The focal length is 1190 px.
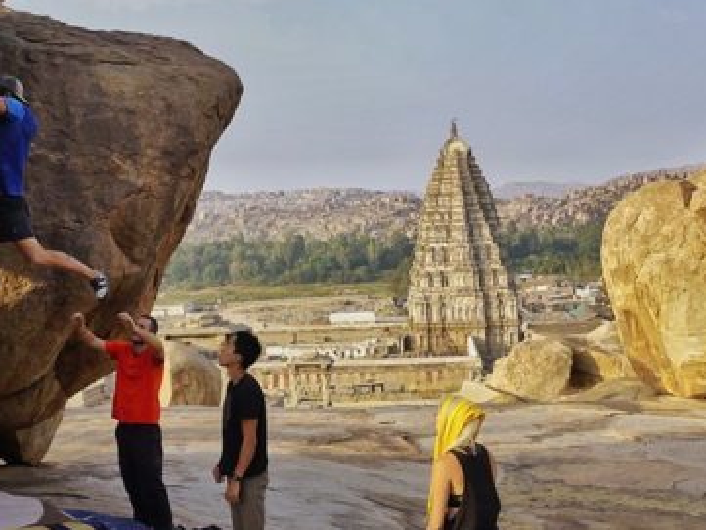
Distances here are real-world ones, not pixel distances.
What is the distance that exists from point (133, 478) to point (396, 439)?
754cm

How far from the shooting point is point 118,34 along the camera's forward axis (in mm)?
8677

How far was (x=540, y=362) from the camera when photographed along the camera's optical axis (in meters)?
23.9

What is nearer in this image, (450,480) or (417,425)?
(450,480)

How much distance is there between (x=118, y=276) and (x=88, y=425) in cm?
753

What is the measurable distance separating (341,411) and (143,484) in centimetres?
1089

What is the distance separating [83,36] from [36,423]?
9.24ft

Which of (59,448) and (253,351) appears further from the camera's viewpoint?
(59,448)

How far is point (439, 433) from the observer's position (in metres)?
4.97

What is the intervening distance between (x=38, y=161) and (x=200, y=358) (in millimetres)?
13175

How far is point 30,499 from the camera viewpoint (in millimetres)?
6003

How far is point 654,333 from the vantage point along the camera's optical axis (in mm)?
18935

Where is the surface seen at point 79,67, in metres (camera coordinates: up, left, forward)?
(1.32, 1.83, 7.81)

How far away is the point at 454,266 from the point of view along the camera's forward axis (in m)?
60.8

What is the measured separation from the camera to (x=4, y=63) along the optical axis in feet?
24.9

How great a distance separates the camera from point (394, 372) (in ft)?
142

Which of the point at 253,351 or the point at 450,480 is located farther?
the point at 253,351

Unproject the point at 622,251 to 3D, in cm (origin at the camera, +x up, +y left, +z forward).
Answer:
(22, -433, 1941)

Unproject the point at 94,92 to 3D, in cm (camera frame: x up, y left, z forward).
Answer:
(114, 171, 777)

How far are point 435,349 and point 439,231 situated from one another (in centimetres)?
608

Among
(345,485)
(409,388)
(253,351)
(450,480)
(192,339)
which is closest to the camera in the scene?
(450,480)

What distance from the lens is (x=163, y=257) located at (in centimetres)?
855

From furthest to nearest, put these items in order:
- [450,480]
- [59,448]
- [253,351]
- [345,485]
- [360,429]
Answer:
[360,429] → [59,448] → [345,485] → [253,351] → [450,480]
